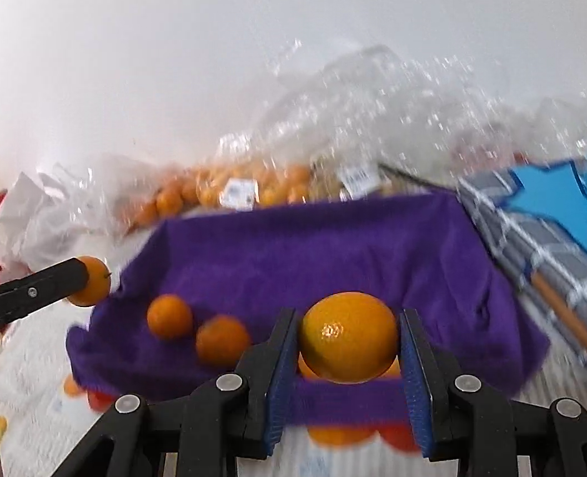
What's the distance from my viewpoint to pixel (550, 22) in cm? 31.0cm
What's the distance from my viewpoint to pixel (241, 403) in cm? 7.7cm
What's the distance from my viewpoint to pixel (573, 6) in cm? 28.1cm
